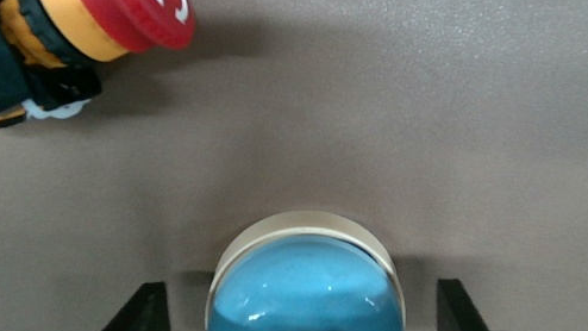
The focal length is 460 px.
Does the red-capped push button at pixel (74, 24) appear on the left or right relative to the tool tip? Left
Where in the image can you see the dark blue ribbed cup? Not in this picture
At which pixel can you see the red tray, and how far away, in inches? No red tray in view
